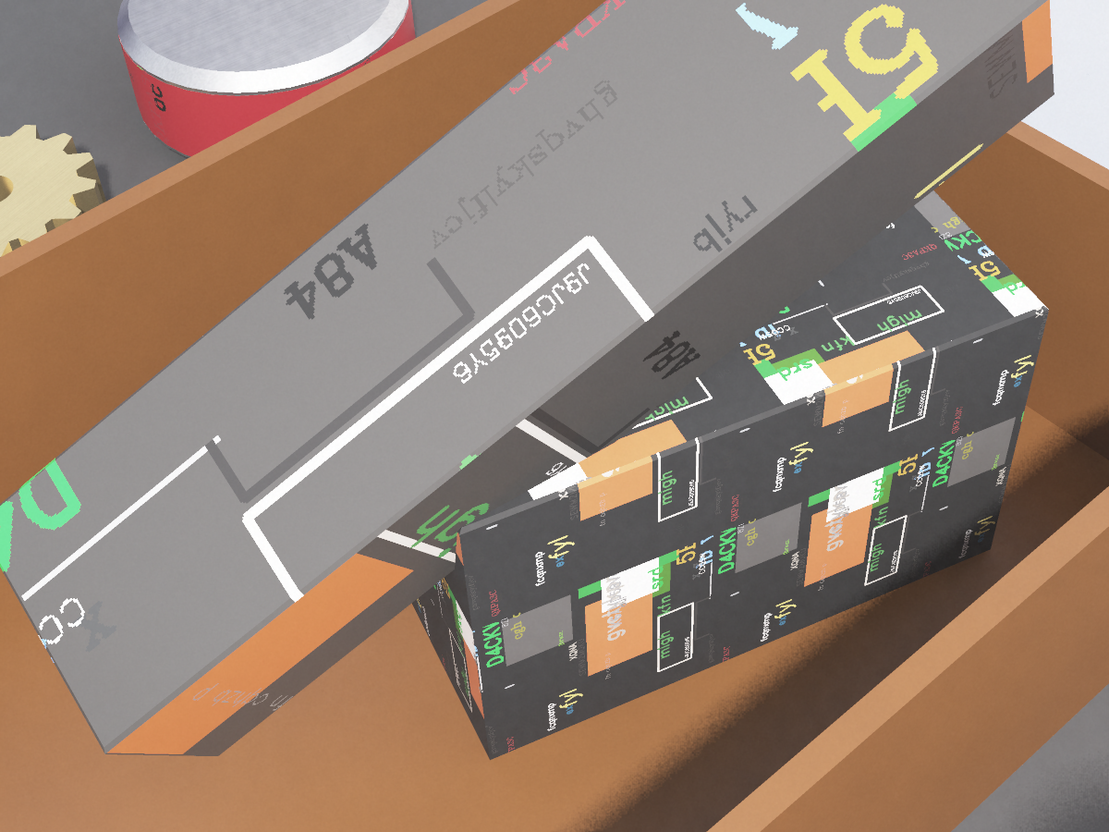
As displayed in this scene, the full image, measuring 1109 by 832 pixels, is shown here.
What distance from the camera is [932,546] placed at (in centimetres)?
36.6

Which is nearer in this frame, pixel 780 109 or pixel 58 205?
pixel 780 109

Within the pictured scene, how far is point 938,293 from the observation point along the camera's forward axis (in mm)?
326

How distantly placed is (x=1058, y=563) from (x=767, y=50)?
10.1 cm

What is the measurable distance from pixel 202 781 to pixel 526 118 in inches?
6.25

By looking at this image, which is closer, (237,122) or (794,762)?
(794,762)

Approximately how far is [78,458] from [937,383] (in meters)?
0.160

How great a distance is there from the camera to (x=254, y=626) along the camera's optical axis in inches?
10.80

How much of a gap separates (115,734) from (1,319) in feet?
0.376

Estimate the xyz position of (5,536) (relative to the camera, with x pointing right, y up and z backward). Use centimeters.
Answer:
(-9.6, -2.1, -29.2)

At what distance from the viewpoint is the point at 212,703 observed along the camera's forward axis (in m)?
0.290

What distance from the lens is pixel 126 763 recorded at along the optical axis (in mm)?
352

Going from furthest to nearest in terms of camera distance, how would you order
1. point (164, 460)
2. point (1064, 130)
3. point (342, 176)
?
point (1064, 130) → point (342, 176) → point (164, 460)

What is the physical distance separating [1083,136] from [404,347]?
61.9 centimetres

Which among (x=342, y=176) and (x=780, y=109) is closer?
(x=780, y=109)

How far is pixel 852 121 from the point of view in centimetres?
26.1

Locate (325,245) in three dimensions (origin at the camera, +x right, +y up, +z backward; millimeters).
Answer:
(-39, 29, -284)

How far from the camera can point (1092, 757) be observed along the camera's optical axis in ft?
1.136

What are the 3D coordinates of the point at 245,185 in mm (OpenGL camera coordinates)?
(-70, 52, -380)

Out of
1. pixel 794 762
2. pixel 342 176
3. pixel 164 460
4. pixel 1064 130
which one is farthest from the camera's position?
pixel 1064 130

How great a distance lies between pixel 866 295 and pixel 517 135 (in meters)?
0.086

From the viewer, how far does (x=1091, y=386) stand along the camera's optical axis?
38.7 centimetres

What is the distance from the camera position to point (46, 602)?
28.7cm
